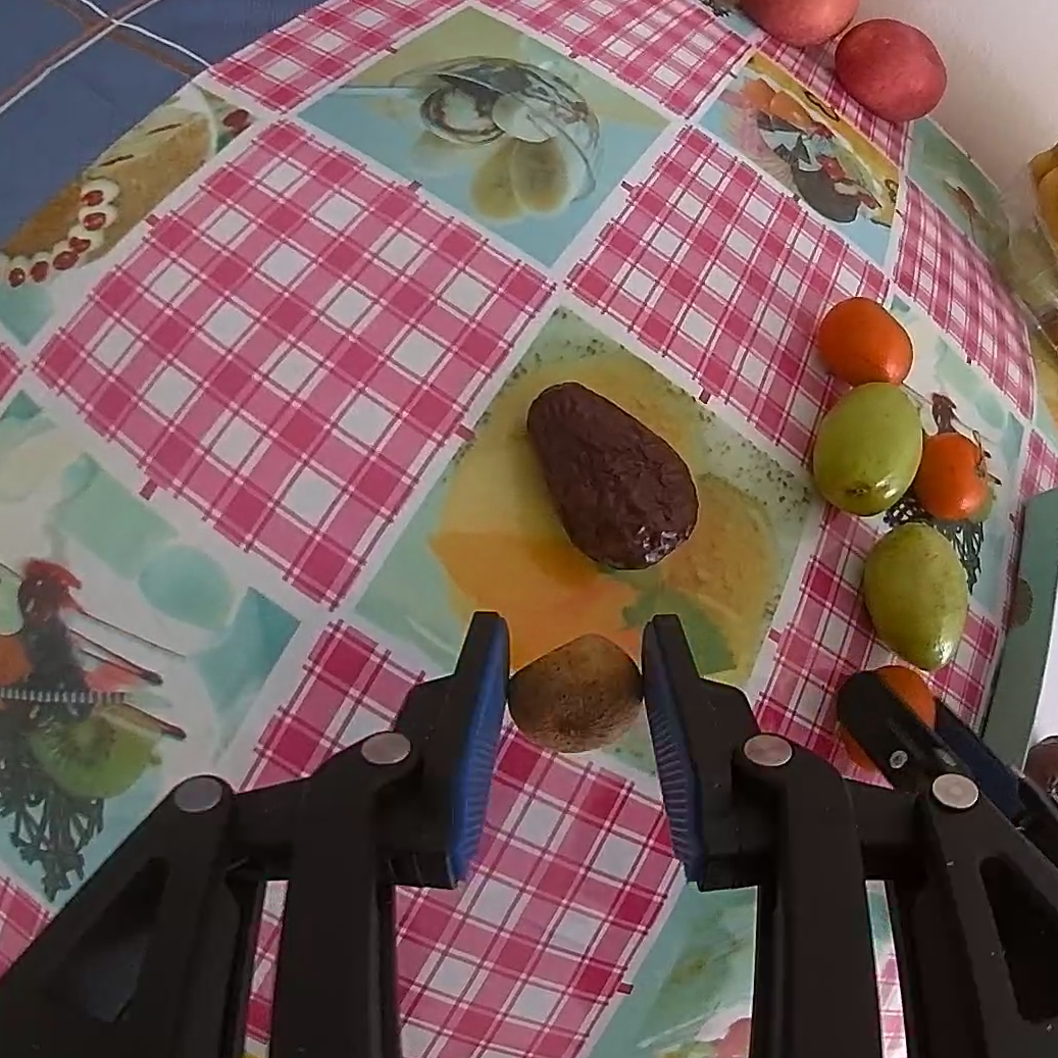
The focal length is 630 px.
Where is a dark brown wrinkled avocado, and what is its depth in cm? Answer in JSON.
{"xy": [621, 490], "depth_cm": 15.6}
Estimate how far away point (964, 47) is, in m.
0.32
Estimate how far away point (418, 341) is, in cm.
18.1
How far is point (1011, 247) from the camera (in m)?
0.31
